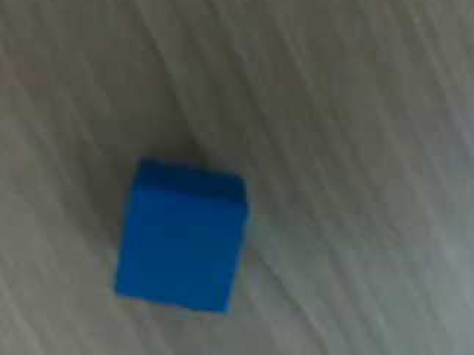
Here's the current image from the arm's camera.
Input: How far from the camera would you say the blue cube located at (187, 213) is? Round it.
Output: about 19 centimetres
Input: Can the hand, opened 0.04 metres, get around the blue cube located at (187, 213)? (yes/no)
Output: yes
